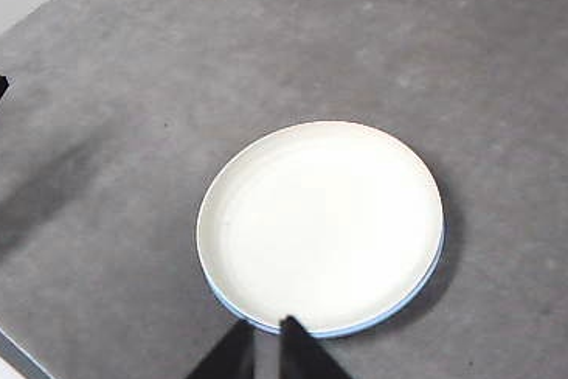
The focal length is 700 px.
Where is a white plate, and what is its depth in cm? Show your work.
Position in the image: (322, 221)
Edge pixels: (197, 229), (443, 229)
Apparent span = 443 - 197 = 246 px
Real span ~ 20.2 cm
Distance = focal length * real span / apparent span = 700 * 20.2 / 246 = 57.5 cm
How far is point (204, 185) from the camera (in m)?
0.661
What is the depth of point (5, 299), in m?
0.620
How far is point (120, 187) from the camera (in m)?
0.681
